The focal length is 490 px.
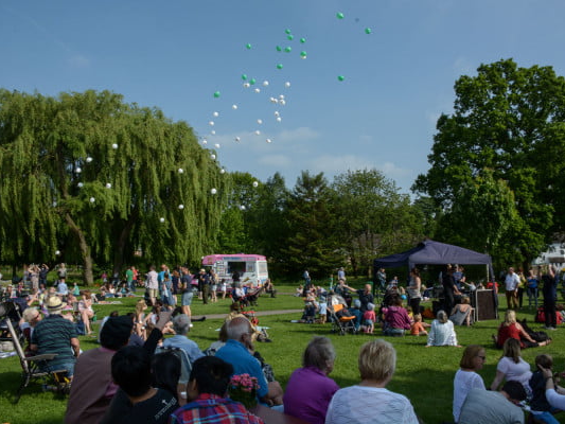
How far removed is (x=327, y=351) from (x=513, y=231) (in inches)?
1015

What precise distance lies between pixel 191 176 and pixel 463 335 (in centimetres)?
1884

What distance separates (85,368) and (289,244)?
140ft

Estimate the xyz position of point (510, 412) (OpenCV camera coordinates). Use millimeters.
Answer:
(1768, 1559, 3760)

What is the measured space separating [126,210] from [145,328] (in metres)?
16.9

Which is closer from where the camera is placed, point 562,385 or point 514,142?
point 562,385

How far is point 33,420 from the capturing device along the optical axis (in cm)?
610

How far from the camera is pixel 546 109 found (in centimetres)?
2839

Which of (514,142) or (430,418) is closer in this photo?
(430,418)

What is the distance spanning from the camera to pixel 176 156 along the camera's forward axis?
27703 millimetres

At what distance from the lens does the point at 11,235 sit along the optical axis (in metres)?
25.6

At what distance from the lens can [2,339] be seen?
966cm

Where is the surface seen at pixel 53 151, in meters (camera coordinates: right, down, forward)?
(-11.99, -3.19, 26.04)

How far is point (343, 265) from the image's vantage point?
4440 centimetres

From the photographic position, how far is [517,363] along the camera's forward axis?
5.82 m

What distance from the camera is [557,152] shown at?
26.8 meters

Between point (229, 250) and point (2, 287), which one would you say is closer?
point (2, 287)

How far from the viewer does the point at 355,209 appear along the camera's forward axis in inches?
1830

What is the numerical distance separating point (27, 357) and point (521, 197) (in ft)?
86.0

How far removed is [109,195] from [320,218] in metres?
24.1

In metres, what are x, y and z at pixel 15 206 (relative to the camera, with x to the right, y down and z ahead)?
(-13.36, -0.29, 24.93)

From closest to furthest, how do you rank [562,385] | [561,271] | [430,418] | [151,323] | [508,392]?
[508,392]
[430,418]
[562,385]
[151,323]
[561,271]

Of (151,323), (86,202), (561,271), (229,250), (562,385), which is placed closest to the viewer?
(562,385)
